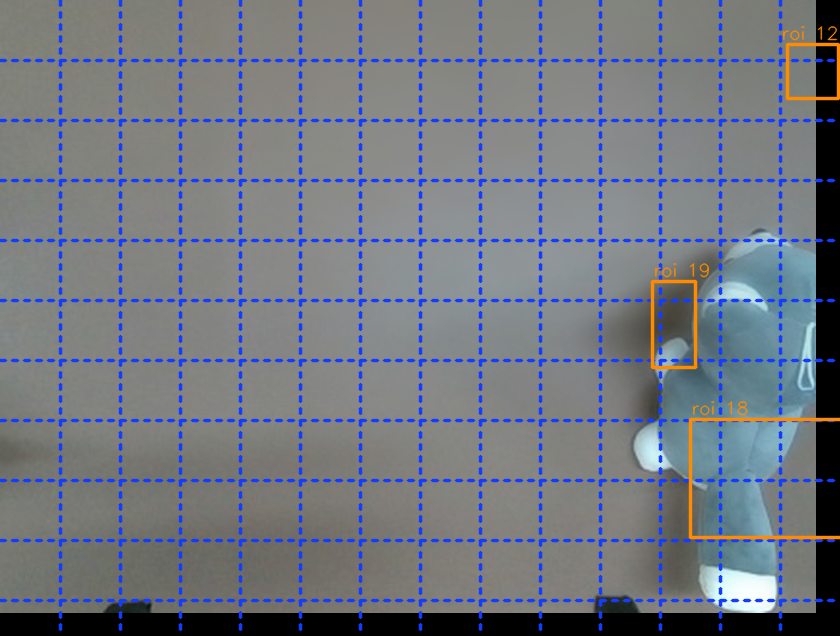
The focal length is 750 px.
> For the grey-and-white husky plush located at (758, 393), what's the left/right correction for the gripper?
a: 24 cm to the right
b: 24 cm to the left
a: 24 cm to the right
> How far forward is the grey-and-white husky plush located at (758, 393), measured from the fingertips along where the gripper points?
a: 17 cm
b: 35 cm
b: 35 cm
